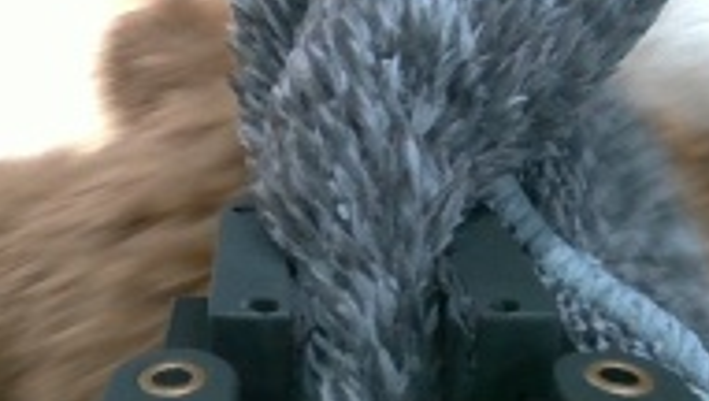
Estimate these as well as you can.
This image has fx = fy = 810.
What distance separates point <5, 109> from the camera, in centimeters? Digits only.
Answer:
28.5
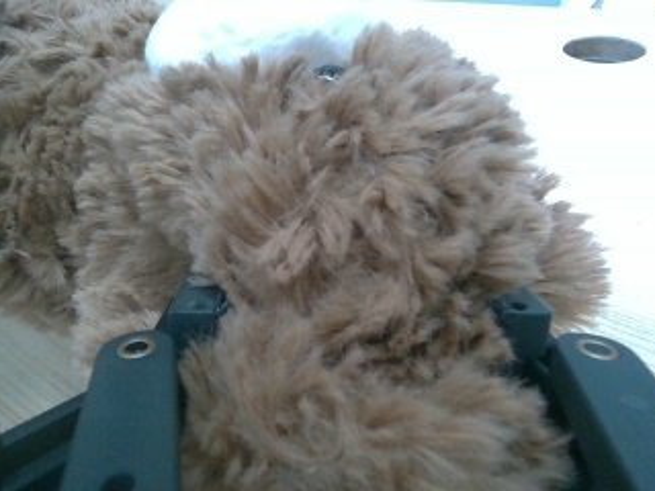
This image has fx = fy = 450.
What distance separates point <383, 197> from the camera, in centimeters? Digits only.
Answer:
7.7
